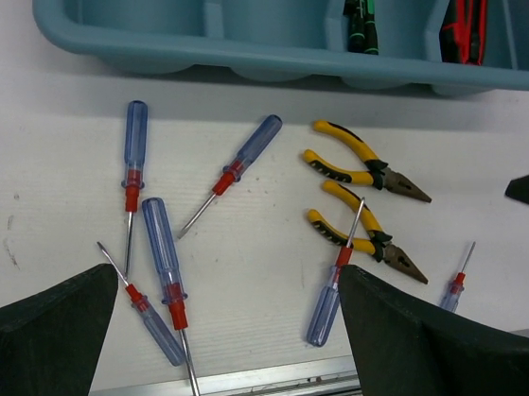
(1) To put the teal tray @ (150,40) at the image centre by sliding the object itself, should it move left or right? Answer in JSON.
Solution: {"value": "right"}
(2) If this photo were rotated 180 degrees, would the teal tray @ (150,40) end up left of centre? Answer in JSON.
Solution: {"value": "no"}
